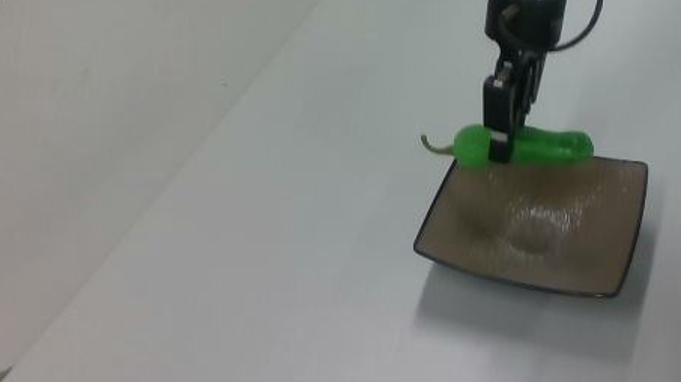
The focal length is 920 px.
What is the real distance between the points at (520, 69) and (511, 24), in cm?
4.8
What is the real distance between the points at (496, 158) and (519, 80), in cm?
8.8
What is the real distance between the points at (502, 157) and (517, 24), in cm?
14.1
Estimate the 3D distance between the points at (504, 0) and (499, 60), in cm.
5.8
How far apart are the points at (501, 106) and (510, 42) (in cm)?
6.0
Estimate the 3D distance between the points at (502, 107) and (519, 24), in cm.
7.9
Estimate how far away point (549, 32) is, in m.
0.865
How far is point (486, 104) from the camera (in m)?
0.876
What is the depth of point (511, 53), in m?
0.871
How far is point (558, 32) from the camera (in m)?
0.877
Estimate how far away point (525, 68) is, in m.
0.891
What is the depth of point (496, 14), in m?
0.870
